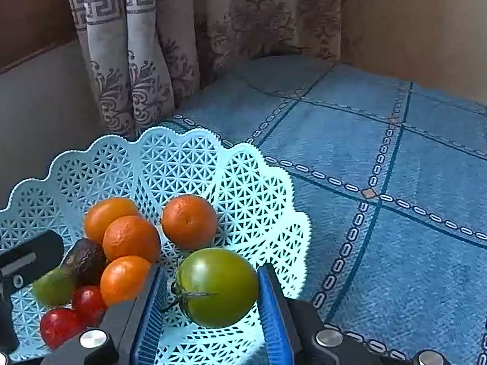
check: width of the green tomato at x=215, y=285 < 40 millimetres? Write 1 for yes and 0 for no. 1
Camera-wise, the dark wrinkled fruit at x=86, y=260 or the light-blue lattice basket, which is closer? The dark wrinkled fruit
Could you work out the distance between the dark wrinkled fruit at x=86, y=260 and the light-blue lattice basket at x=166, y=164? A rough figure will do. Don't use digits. One hundred four millimetres
